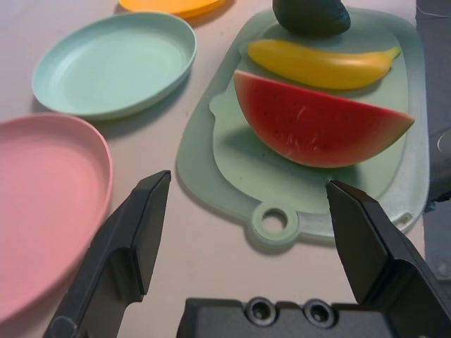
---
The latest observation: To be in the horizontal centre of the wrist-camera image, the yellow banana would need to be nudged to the left.
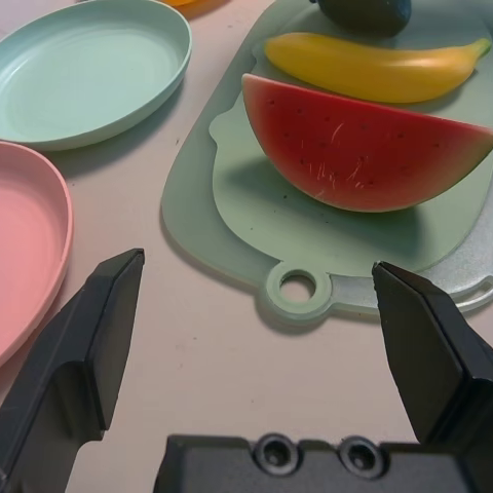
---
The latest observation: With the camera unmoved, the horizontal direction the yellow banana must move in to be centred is left.
